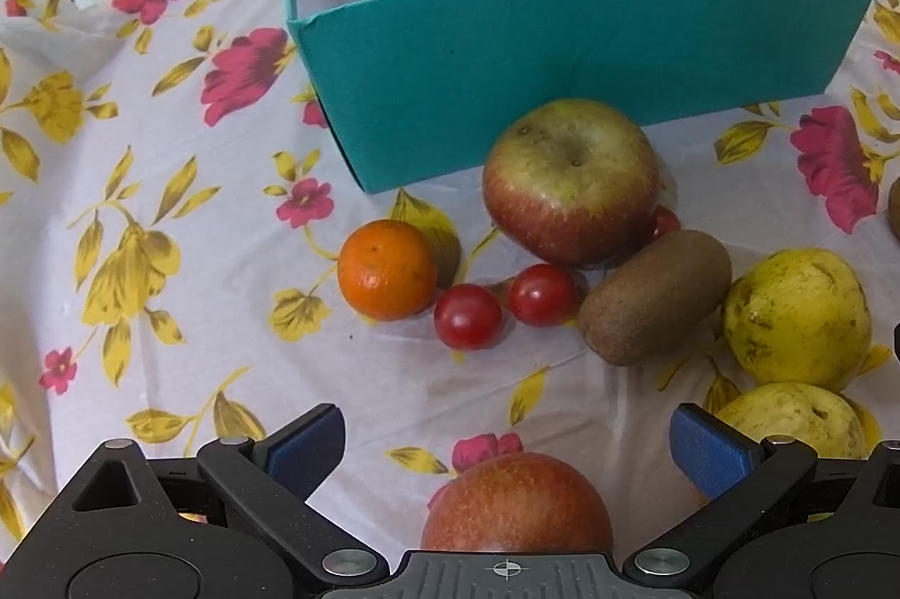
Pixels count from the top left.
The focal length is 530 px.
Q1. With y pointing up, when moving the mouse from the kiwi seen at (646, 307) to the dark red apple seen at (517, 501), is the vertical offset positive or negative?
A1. Negative.

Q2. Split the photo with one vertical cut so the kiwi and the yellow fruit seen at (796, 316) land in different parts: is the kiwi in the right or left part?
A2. Left.

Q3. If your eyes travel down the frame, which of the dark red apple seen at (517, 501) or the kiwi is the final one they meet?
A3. The dark red apple.

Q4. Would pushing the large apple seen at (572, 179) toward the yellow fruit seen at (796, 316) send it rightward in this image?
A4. Yes.

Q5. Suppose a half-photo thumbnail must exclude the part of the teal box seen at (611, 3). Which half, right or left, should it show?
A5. Left.

